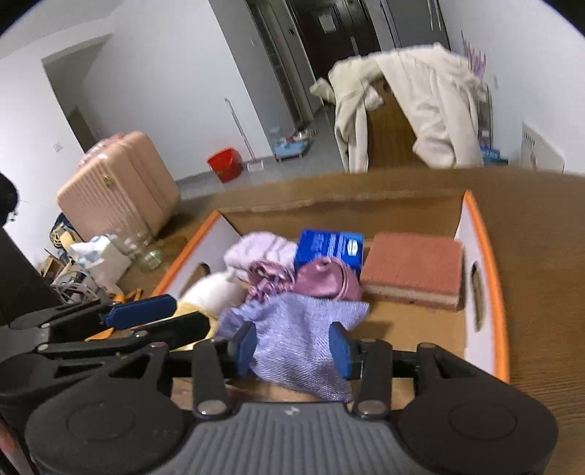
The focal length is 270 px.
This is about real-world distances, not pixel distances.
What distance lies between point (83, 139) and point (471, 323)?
4927 millimetres

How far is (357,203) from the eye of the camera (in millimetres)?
301

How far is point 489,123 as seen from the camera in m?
1.28

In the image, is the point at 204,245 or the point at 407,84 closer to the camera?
the point at 204,245

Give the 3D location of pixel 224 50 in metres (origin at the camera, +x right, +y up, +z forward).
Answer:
(-0.656, 2.017, 1.923)

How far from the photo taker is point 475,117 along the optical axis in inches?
25.48

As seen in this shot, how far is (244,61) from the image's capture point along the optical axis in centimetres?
215.4

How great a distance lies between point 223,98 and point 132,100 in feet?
4.40

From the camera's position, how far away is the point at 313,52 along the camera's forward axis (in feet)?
11.10

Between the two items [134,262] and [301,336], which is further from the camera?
[134,262]

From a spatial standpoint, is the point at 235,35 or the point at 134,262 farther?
the point at 235,35

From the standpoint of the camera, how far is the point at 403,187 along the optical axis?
40.0 cm

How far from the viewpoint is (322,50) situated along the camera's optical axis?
332.2 centimetres

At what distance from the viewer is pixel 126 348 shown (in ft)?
0.36

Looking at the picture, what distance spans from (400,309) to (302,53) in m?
4.61

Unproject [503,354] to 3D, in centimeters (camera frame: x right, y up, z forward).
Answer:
(12.8, -5.5, 12.3)

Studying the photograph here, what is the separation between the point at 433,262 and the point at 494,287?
3.38 inches

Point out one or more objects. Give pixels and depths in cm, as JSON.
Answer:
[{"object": "orange-rimmed box", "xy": [490, 278], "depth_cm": 16.7}]
